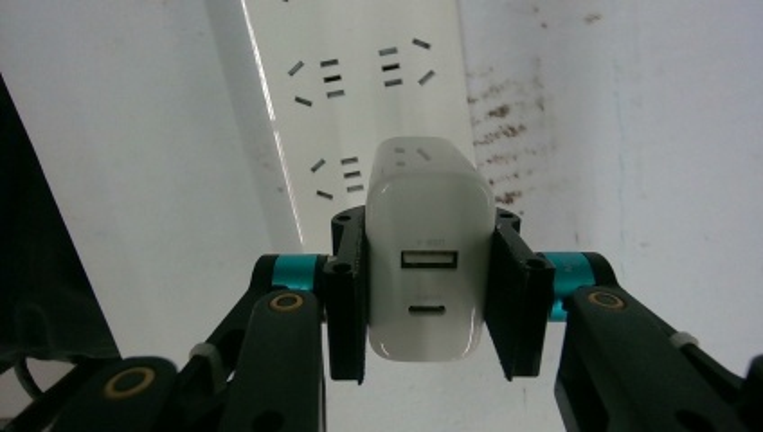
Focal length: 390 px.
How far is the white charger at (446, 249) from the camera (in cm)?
9.3
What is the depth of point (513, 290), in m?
0.085
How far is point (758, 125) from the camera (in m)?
0.200
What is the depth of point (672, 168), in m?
0.207
